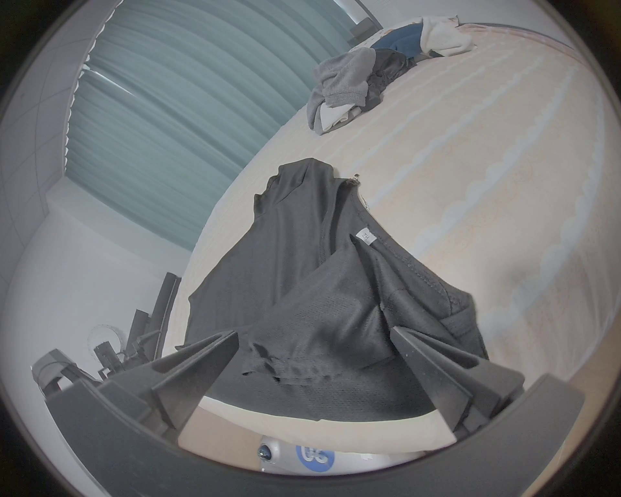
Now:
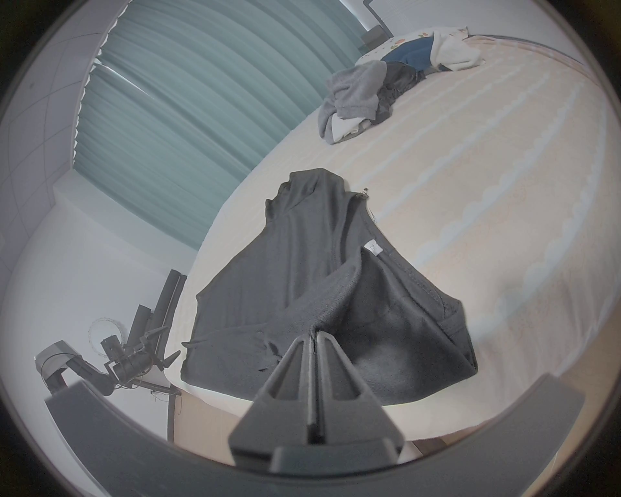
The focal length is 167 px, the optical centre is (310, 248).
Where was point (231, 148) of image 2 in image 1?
[222, 147]
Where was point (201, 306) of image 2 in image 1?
[194, 308]
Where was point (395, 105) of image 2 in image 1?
[386, 92]
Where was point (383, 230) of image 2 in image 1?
[376, 216]
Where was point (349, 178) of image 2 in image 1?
[338, 166]
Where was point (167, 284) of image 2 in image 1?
[163, 287]
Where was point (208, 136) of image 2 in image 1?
[199, 136]
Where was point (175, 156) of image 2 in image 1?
[166, 157]
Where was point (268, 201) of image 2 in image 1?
[256, 196]
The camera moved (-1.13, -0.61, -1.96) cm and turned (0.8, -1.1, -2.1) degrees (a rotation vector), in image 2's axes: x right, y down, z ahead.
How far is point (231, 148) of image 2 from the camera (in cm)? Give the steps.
In image 1: (222, 147)
Lens distortion: too large to triangulate
Estimated depth ≈ 139.6 cm
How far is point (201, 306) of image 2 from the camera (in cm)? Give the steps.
In image 1: (194, 308)
Lens distortion: too large to triangulate
Estimated depth ≈ 47.3 cm
